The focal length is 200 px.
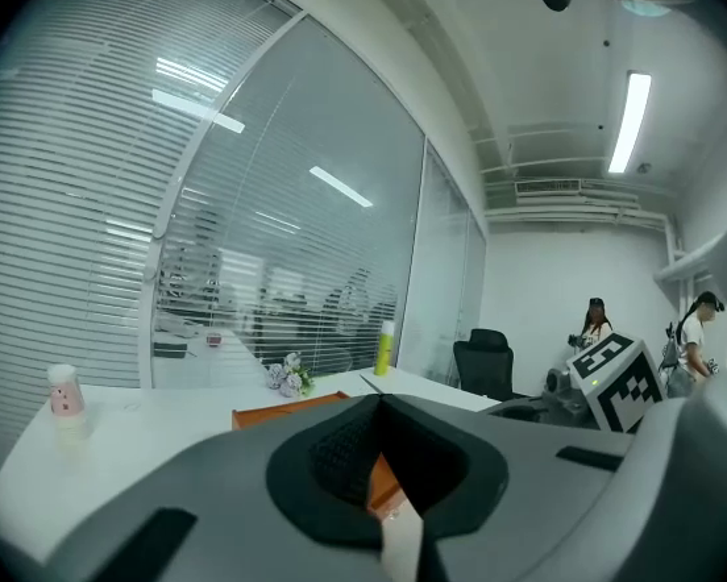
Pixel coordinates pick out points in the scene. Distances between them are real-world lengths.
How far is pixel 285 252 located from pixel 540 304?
3.188 m

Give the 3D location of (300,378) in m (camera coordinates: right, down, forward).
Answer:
(-0.185, 0.254, 0.538)

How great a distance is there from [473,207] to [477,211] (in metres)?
0.193

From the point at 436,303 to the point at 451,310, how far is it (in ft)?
1.169

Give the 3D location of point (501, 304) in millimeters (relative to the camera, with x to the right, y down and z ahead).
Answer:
(2017, 187, 2547)

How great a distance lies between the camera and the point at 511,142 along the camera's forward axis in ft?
5.867

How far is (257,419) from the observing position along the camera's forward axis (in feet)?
0.893

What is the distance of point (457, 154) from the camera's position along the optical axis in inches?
64.23

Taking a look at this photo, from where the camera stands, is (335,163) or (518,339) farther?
(518,339)

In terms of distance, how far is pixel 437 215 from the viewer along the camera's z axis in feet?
4.449

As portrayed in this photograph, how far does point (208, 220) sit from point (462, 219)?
6.613 ft

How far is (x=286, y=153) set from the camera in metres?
0.562

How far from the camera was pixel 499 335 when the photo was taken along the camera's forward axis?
130.5 centimetres

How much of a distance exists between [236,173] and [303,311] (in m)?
0.474

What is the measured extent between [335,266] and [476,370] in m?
1.250

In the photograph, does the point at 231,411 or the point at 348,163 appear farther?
the point at 348,163

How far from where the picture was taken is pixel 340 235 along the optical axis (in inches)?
29.68

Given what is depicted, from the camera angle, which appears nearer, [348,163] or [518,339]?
[348,163]

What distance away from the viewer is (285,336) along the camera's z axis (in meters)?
0.623

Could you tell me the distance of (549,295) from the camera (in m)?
2.154

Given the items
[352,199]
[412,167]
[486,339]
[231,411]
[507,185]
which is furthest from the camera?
[507,185]

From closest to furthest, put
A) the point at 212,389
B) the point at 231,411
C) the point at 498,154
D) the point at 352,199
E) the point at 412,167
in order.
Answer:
the point at 231,411
the point at 212,389
the point at 352,199
the point at 412,167
the point at 498,154

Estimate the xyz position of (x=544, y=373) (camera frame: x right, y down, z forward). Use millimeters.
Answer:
(2494, 1117, 2008)
